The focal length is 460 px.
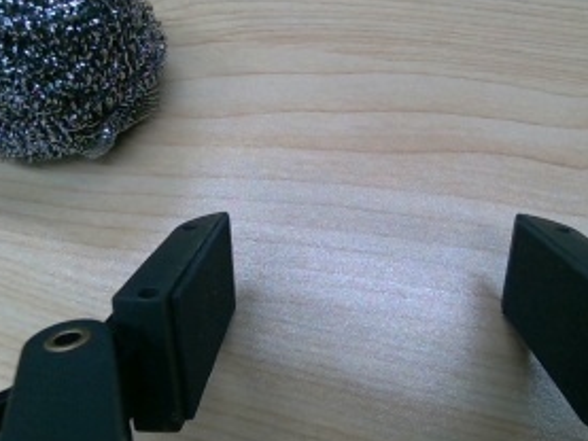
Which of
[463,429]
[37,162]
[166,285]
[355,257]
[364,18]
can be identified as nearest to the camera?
[166,285]

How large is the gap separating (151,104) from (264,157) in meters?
0.04

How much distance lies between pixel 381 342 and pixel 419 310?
0.01 meters

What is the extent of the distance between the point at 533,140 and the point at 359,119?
0.161 feet

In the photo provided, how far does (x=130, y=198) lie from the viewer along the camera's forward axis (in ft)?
0.41

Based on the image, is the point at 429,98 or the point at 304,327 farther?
the point at 429,98

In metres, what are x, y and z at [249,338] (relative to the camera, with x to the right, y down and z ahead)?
(-0.010, 0.026, 0.103)

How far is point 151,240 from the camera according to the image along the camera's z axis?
0.12 m

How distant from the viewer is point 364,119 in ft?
0.43

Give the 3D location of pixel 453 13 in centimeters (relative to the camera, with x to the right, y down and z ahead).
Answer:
(5.5, -7.1, 15.5)

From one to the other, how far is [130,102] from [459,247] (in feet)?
0.30

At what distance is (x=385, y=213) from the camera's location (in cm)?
11.6

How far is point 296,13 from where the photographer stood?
0.522ft

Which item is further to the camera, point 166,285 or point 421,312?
point 421,312

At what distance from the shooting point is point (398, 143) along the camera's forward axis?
127mm

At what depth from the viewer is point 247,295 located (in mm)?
108

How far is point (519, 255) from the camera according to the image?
0.268ft
